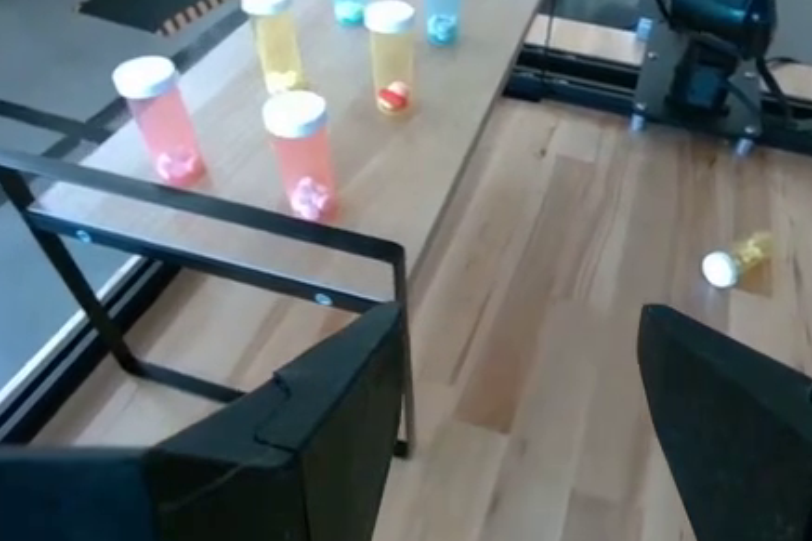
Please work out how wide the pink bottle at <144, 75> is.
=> 2.3 cm
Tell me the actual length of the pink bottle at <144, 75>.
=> 6.4 cm
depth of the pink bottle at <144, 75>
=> 27.7 cm
